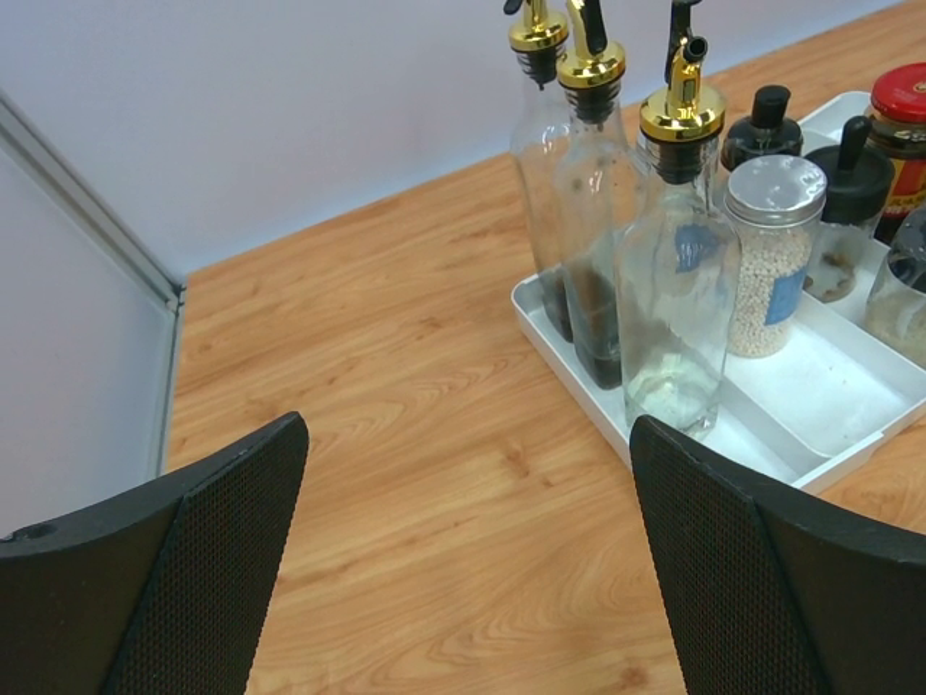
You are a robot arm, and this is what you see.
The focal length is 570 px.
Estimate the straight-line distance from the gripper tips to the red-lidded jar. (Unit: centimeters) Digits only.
44.0
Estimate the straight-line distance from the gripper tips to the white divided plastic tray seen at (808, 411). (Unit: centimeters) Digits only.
36.2
